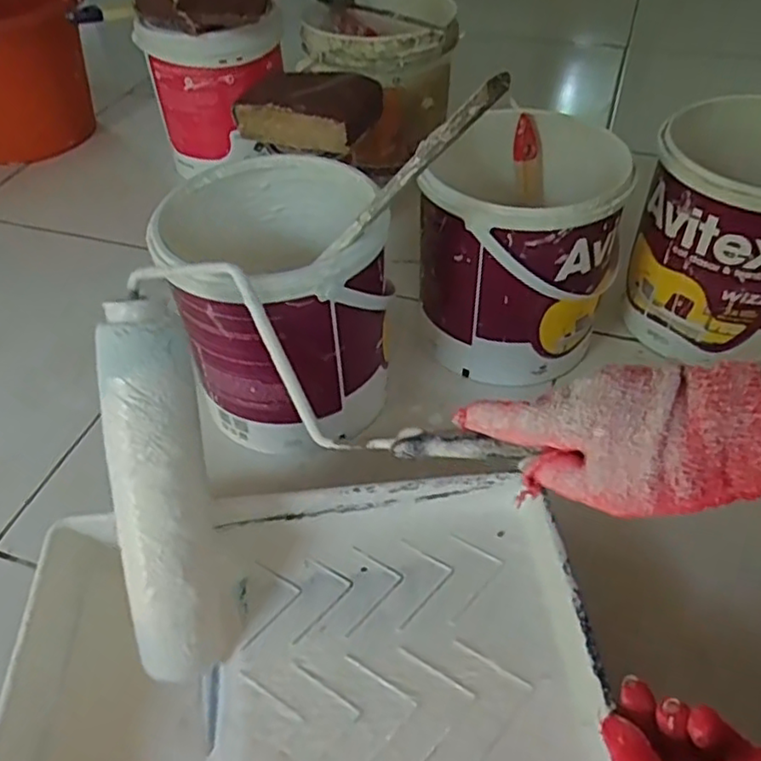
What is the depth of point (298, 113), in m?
0.700
